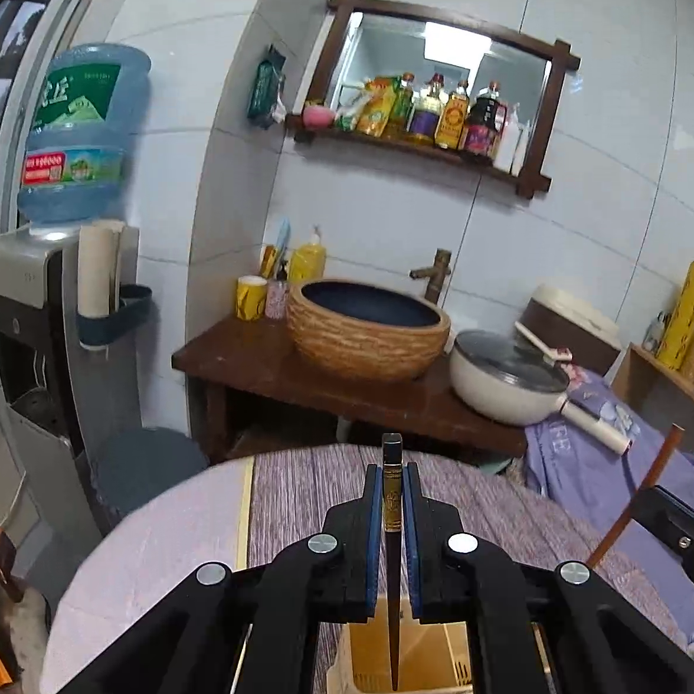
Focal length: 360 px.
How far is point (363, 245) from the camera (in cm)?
101.6
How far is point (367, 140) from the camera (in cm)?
81.1
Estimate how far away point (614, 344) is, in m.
0.865
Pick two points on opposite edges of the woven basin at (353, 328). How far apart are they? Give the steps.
True size ~ 34.3 cm
Edges: (286, 316), (443, 347)
Apparent size = sqrt((443 - 286)**2 + (347 - 316)**2) = 160 px
